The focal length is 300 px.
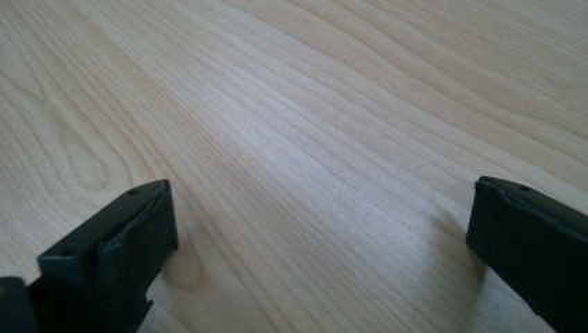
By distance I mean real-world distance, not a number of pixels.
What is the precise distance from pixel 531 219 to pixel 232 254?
3.07 inches

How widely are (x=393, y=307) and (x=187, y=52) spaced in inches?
5.06

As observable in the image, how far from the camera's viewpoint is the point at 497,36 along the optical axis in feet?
0.452

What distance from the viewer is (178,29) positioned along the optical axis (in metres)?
0.142

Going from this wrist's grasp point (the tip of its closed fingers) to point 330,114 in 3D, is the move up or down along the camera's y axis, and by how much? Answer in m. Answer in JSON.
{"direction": "up", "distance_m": 0.027}

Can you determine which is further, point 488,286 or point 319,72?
point 319,72

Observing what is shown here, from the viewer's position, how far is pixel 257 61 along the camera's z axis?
13.1cm

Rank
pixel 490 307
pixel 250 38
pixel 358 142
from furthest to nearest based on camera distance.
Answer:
pixel 250 38
pixel 358 142
pixel 490 307

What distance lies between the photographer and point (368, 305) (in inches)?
3.42

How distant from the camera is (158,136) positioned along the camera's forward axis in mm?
114

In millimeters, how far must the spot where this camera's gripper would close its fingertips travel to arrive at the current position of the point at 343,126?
24

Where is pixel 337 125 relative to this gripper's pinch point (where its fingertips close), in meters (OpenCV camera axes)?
(0.008, -0.022, 0.003)

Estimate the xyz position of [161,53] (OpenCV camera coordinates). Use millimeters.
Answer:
(-59, -50, 134)

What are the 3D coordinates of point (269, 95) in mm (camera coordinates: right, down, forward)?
(-10, -29, 123)

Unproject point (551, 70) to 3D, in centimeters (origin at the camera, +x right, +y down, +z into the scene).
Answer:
(11.0, -4.1, 12.8)

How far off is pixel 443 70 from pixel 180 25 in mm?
121

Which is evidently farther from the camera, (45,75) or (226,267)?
(45,75)

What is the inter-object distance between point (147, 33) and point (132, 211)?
0.364 ft

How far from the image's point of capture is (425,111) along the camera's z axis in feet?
0.388

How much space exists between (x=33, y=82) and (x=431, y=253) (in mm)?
169

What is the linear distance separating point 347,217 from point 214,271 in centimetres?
4.5

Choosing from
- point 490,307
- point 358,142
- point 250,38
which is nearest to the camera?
point 490,307

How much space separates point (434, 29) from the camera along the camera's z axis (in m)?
0.140

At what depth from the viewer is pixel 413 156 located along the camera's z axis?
109mm

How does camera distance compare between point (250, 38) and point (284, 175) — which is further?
point (250, 38)

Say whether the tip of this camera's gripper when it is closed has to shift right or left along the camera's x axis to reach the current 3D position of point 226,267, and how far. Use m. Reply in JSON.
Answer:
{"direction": "left", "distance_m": 0.029}

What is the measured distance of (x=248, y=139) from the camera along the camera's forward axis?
113 millimetres
